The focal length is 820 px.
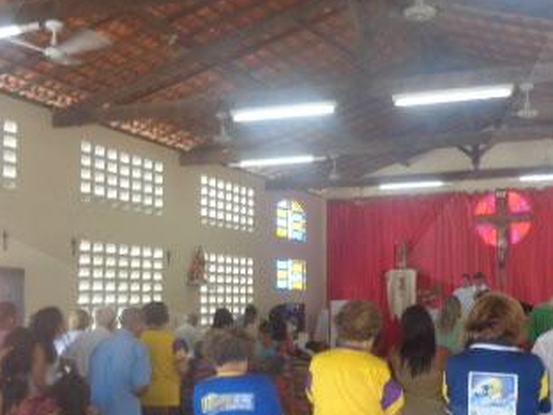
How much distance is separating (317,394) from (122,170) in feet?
29.7

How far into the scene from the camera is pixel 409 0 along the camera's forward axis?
10.2m

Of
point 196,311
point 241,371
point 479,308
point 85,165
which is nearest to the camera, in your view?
point 479,308

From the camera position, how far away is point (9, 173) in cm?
959

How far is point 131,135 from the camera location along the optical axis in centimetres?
1192

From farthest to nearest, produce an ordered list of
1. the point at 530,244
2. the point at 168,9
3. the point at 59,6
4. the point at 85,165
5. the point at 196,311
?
1. the point at 530,244
2. the point at 196,311
3. the point at 85,165
4. the point at 168,9
5. the point at 59,6

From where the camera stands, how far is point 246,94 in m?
9.46

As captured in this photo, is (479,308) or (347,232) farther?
(347,232)

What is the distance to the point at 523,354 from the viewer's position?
9.01 feet

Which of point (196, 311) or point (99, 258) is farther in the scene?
point (196, 311)

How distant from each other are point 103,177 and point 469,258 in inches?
340

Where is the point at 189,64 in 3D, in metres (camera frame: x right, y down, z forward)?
(-1.02, -1.70, 9.83)

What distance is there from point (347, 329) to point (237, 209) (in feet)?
39.2

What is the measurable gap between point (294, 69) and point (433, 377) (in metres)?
8.70

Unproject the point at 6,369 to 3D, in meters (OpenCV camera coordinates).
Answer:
(-1.50, 0.91, 4.64)

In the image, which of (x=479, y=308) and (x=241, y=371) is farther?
(x=241, y=371)

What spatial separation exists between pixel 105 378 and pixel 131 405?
0.81 ft

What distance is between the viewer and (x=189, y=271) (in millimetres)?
13004

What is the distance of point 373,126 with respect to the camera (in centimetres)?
1520

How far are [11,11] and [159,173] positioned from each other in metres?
5.94

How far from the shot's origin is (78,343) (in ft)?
20.2

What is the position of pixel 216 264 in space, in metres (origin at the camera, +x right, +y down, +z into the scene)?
(-1.01, 0.96, 13.95)

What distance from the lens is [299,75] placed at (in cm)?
1217
